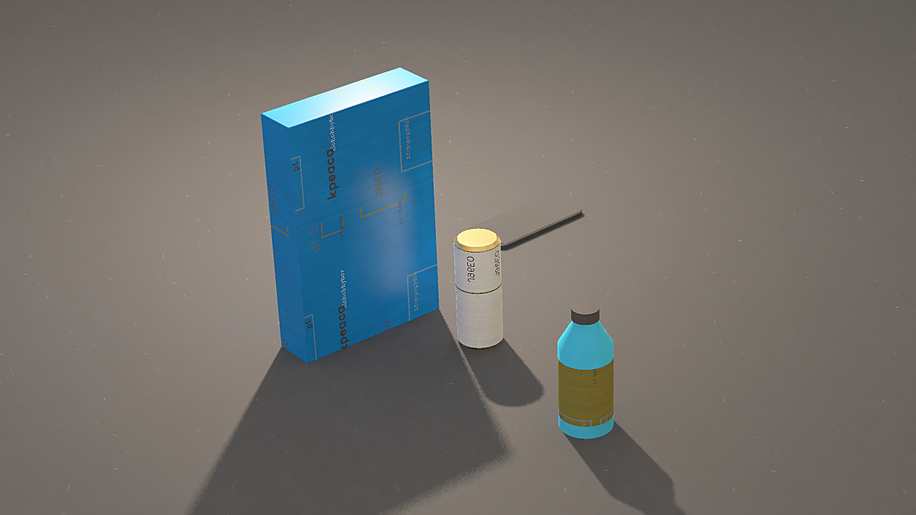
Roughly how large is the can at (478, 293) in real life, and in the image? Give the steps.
True span ≈ 14.1 cm
Edges: (476, 229), (480, 349)
Apparent span = √((480 − 476)² + (349 − 229)²) = 120 px
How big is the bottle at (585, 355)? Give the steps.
True span ≈ 15.1 cm
Edges: (585, 300), (585, 438)
Apparent span = 438 − 300 = 138 px
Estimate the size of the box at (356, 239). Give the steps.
True span ≈ 30.3 cm
Edges: (343, 86), (366, 339)
Apparent span = √((366 − 343)² + (339 − 86)²) = 254 px
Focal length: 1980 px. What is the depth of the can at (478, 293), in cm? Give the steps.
Depth = focal length × true span / apparent span = 1980 × 14.1 / 120 = 232.7 cm
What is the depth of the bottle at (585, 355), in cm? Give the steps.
Depth = focal length × true span / apparent span = 1980 × 15.1 / 138 = 216.7 cm
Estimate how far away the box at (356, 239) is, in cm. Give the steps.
Depth = focal length × true span / apparent span = 1980 × 30.3 / 254 = 236.2 cm
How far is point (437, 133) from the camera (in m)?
2.825
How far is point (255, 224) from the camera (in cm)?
259.0
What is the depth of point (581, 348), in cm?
206.5
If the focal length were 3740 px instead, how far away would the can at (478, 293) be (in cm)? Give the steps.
Depth = focal length × true span / apparent span = 3740 × 14.1 / 120 = 439.4 cm
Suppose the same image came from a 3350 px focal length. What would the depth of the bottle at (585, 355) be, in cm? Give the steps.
Depth = focal length × true span / apparent span = 3350 × 15.1 / 138 = 366.6 cm
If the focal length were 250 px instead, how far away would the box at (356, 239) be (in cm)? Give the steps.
Depth = focal length × true span / apparent span = 250 × 30.3 / 254 = 29.8 cm
